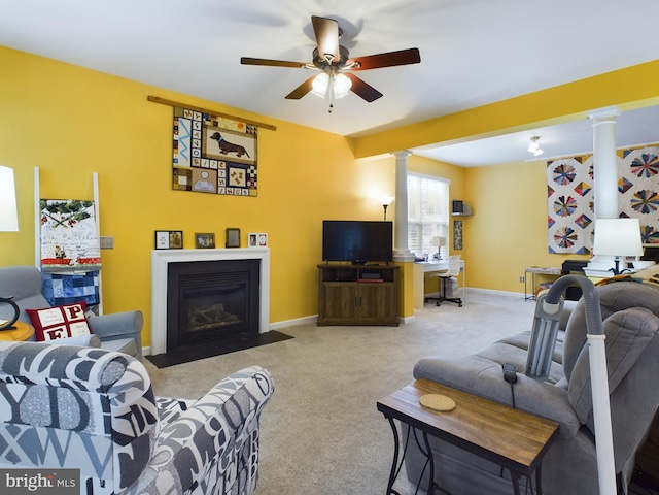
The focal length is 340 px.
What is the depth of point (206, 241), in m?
3.828
